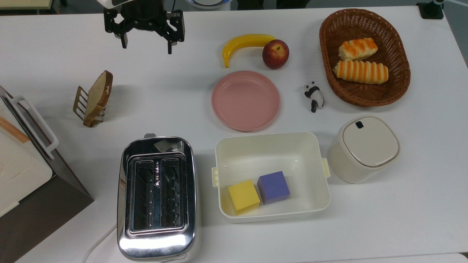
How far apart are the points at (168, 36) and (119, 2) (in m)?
0.153
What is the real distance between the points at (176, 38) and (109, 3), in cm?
17.9
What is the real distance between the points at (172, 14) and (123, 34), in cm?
11.6
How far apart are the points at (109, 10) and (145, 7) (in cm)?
8.7
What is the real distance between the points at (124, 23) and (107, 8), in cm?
4.5
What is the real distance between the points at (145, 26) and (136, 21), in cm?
2.4
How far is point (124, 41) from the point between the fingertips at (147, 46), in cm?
5.0
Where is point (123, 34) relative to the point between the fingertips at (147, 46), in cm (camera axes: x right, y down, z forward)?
-3.7, -1.4, -4.2
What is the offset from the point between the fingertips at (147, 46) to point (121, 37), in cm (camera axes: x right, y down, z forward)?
-4.1, -0.9, -4.2
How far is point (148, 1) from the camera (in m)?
0.545
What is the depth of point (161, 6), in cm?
58.0
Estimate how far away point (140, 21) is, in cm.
61.4
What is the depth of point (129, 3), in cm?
54.9
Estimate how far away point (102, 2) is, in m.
0.490
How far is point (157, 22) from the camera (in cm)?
61.7
